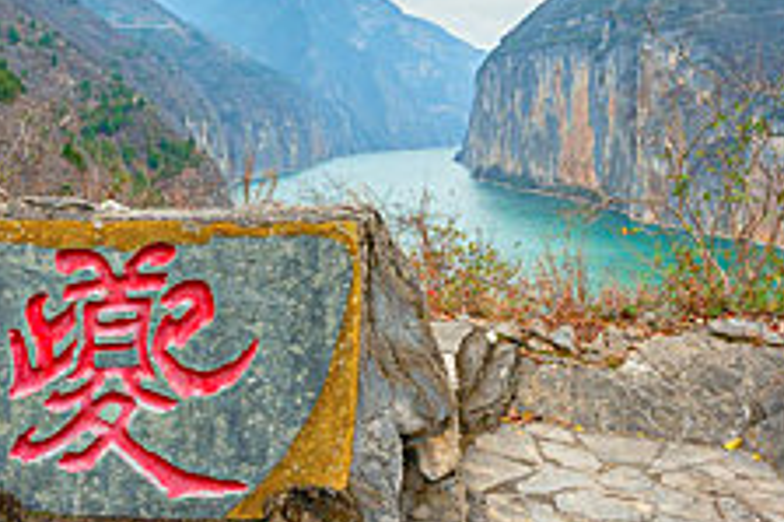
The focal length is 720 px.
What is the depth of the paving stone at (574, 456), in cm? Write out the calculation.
Endpoints: (541, 449), (601, 464)
True span ~ 23.9 cm
Span in the image = sqrt((601 - 541)**2 + (464 - 449)**2) = 62 px
Depth = focal length * true span / span in the image = 720 * 23.9 / 62 = 277.5 cm
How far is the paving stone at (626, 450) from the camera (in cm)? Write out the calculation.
Endpoints: (580, 438), (661, 450)
True span ~ 33.1 cm
Span in the image = sqrt((661 - 580)**2 + (450 - 438)**2) = 82 px
Depth = focal length * true span / span in the image = 720 * 33.1 / 82 = 290.6 cm
